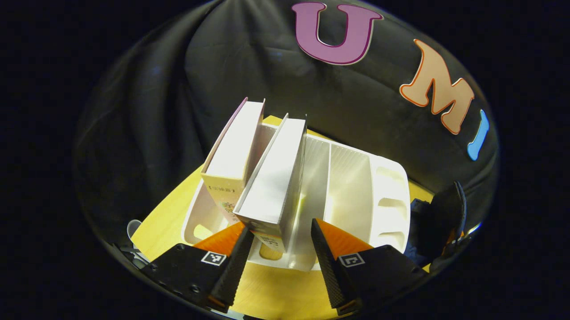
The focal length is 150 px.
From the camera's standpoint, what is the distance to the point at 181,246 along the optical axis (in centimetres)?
6.1

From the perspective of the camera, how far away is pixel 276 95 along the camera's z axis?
482 mm

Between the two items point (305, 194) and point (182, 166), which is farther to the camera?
point (182, 166)

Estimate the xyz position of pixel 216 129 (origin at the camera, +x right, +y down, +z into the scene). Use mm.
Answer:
(-309, -174, 567)

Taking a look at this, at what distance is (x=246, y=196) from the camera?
0.297ft

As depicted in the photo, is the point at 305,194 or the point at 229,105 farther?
the point at 229,105

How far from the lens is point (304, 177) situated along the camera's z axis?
1.034 ft

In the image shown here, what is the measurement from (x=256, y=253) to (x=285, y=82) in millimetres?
568

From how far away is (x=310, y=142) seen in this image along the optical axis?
0.823ft

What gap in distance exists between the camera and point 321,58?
1.007ft

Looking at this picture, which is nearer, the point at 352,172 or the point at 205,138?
the point at 352,172

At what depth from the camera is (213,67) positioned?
0.355 meters

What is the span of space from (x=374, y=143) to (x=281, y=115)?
15.38 inches

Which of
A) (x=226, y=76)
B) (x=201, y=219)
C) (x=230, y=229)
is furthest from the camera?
(x=226, y=76)

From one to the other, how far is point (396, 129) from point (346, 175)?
0.302 meters

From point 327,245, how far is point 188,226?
0.213m

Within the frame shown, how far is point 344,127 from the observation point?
476mm

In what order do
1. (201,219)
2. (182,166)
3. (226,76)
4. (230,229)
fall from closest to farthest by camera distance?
(230,229), (201,219), (226,76), (182,166)

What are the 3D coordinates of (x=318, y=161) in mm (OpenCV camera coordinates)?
(66, -5, 277)

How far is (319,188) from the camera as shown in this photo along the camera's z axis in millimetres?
242

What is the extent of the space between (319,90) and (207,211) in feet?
1.596

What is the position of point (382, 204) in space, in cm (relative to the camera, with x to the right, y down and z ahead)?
(17.0, 8.3, 19.9)

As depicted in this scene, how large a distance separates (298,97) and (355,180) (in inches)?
14.66
